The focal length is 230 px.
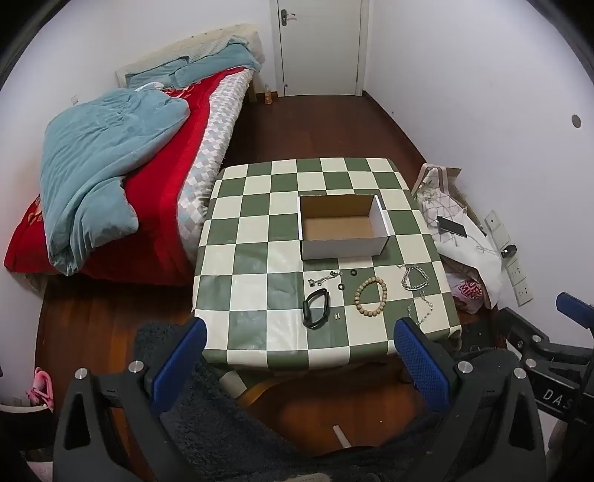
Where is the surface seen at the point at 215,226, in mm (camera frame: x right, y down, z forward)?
(-210, -64, 547)

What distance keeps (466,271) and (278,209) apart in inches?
29.28

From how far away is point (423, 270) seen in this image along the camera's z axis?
0.46m

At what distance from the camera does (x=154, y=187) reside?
22.33 inches

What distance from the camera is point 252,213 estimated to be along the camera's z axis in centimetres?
56.5

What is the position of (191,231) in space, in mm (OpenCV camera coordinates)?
(-298, -57, 582)

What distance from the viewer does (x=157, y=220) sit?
54.3cm

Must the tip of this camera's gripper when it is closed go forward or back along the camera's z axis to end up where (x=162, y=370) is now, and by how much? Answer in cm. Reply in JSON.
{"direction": "back", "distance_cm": 6.5}

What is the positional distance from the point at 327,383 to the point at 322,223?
1.869ft

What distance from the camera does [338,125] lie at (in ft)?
5.43

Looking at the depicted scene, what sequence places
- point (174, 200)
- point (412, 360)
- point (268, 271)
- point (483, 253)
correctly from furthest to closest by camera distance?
point (483, 253) → point (174, 200) → point (268, 271) → point (412, 360)

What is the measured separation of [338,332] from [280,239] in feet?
0.80

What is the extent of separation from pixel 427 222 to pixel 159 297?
4.129ft

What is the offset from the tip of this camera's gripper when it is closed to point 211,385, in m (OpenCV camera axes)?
(-0.143, 0.184, 0.175)

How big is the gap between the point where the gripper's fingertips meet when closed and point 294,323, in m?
0.30

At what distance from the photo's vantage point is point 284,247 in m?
0.51

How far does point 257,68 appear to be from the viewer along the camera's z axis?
1.53 meters

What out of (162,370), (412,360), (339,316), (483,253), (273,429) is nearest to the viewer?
(162,370)

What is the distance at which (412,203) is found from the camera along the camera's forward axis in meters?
0.57

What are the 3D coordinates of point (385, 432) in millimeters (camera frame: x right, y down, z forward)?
(319, 661, 593)

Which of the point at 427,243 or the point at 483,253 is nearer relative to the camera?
the point at 427,243

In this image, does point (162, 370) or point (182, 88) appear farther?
point (182, 88)

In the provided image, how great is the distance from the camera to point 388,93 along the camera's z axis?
1.52 m

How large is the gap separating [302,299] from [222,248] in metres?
0.22

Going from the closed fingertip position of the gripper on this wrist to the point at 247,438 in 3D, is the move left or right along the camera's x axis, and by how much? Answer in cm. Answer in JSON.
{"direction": "left", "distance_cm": 8.0}

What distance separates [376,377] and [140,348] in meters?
0.76

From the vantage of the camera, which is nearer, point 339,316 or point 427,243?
point 339,316
